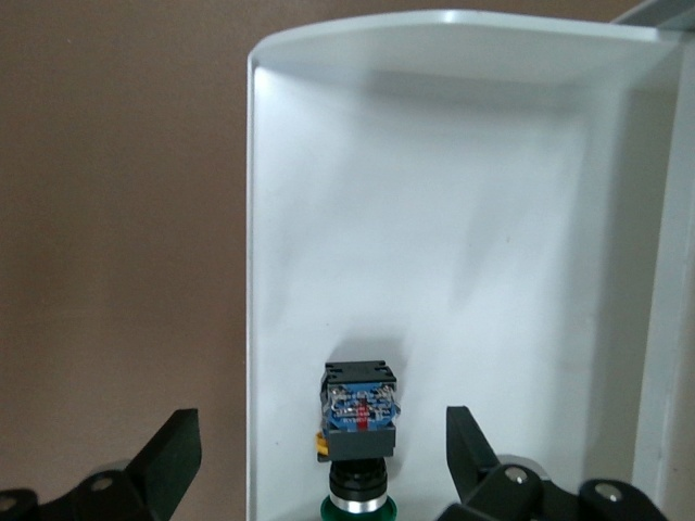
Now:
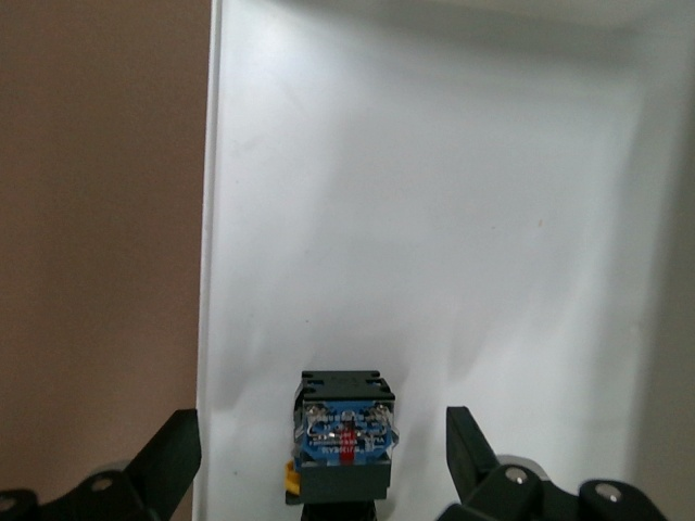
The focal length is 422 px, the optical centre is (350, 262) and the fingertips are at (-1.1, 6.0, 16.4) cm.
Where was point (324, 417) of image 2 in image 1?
[344, 396]
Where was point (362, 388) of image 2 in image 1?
[371, 373]
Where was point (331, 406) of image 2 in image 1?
[349, 387]
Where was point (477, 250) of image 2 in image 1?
[458, 263]
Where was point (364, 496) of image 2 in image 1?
[376, 454]
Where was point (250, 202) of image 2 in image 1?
[280, 235]
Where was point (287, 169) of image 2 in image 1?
[307, 209]
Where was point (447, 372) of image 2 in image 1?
[439, 358]
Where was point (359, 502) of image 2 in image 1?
[373, 458]
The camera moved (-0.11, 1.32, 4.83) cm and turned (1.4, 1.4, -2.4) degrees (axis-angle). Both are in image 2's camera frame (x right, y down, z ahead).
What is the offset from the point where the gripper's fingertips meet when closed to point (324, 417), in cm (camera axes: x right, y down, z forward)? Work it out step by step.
Match in image 1: (344, 396)
Lens distortion: small
Corrected for the turn = (344, 396) rotated by (-1.4, -1.4, 2.4) degrees = (328, 407)
Disparity in y = 407 - 417 = -10 px
Pixels from centre = 407 - 262 = 145 px
Depth = (focal length * move down - pixels from centre * move ahead) / disparity = (422 * 1.32 - 145 * 4.83) / (-10) = (557.04 - 700.35) / (-10) = -143.31 / (-10) = 14.3 cm
Right of the camera = (x - centre x) * depth / focal length = (324 - 350) * 14.3 / 422 = -0.9 cm
Down from the camera = (y - centre y) * depth / focal length = (417 - 262) * 14.3 / 422 = 5.3 cm
From the fingertips = (right, down, depth) - fingertips = (-0.9, 5.3, 14.3) - (-1.1, 6.0, 16.4) = (0.2, -0.7, -2.1) cm
Between the fingers? yes
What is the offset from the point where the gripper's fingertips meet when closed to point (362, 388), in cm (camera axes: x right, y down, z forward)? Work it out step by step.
Match in image 1: (371, 373)
Lens distortion: small
Corrected for the turn = (371, 373) rotated by (-1.4, -1.4, 2.4) degrees = (356, 385)
Disparity in x = 356 - 362 = -6 px, too small to triangulate
Depth by eye: about 15.7 cm
Right of the camera = (x - centre x) * depth / focal length = (362 - 350) * 15.7 / 422 = 0.4 cm
Down from the camera = (y - centre y) * depth / focal length = (388 - 262) * 15.7 / 422 = 4.7 cm
From the fingertips = (right, down, depth) - fingertips = (0.4, 4.7, 15.7) - (-1.1, 6.0, 16.4) = (1.5, -1.3, -0.7) cm
Between the fingers? maybe
